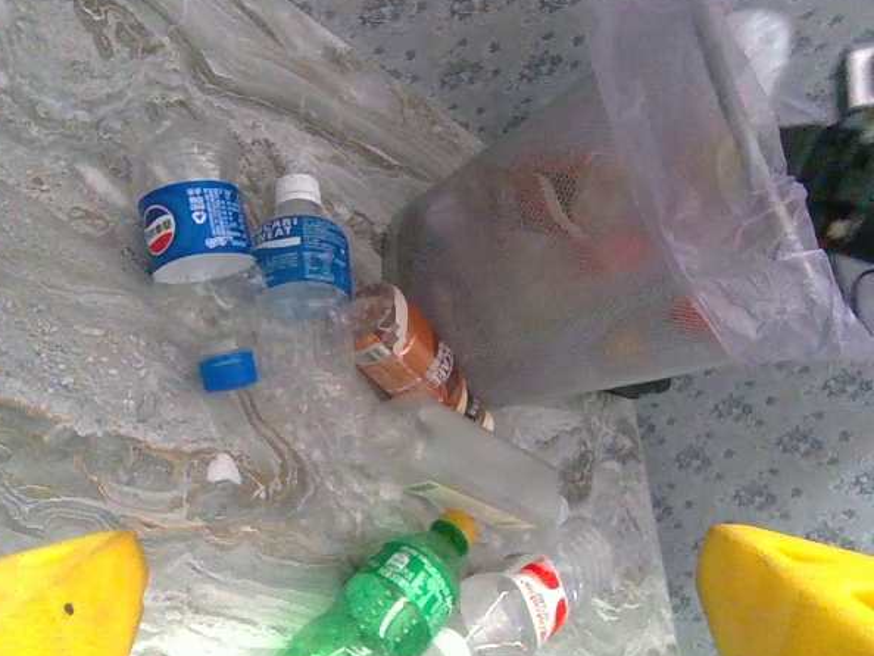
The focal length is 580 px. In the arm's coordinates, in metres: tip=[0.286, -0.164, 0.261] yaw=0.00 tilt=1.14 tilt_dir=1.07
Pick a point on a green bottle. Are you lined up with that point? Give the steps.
Green bottle: pixel (355, 650)
Where the gripper would land if it went straight down: (10, 605)
Error right in the image ≈ 0.154 m
Error up in the image ≈ -0.017 m
Image right, in the arm's axes = (cos(yaw), sin(yaw)) = (cos(0.00), sin(0.00)) = (1.000, 0.000)
Image up, in the arm's axes = (-sin(yaw), cos(yaw)) = (0.000, 1.000)
Move = error right × image right + error up × image up = 0.154 × (1.000, 0.000) + (-0.017) × (0.000, 1.000) = (0.154, -0.017) m
Goal = tip + move = (0.286, -0.164) + (0.154, -0.017) = (0.440, -0.181) m
Length of the move = √(0.154² + (-0.017)²) = 0.155 m
Lined up (within 0.02 m)? 0.155 ≥ 0.02, so no
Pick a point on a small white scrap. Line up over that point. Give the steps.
Small white scrap: pixel (221, 468)
Where the gripper would land if it went straight down: (10, 605)
Error right in the image ≈ 0.086 m
Error up in the image ≈ 0.077 m
Image right, in the arm's axes = (cos(yaw), sin(yaw)) = (cos(0.00), sin(0.00)) = (1.000, 0.000)
Image up, in the arm's axes = (-sin(yaw), cos(yaw)) = (0.000, 1.000)
Move = error right × image right + error up × image up = 0.086 × (1.000, 0.000) + 0.077 × (0.000, 1.000) = (0.086, 0.077) m
Goal = tip + move = (0.286, -0.164) + (0.086, 0.077) = (0.372, -0.087) m
Length of the move = √(0.086² + 0.077²) = 0.115 m
Lined up already (within 0.02 m)? 0.115 ≥ 0.02, so no
